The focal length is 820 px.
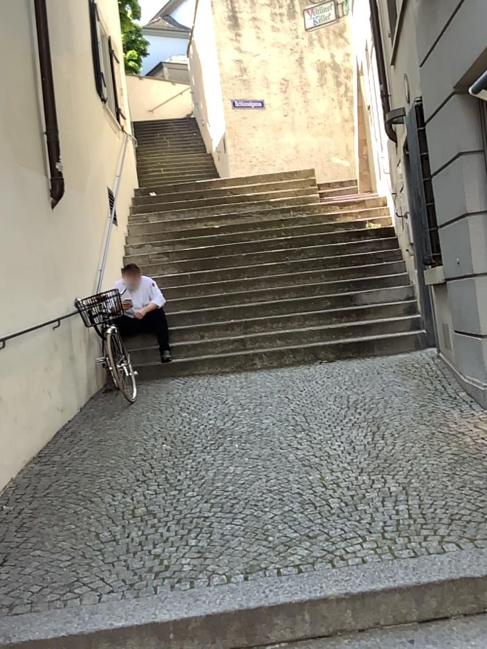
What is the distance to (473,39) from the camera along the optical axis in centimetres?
444

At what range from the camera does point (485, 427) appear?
497 centimetres

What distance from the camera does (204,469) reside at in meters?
4.72

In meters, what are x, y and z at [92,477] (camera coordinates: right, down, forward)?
(-0.86, 0.88, 4.82)

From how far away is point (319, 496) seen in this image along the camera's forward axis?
4020 millimetres

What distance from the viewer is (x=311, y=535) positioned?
351 cm

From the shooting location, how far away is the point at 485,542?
3.18 meters

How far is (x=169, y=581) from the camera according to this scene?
321cm

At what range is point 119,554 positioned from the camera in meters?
3.56

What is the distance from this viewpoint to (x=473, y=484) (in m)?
3.90
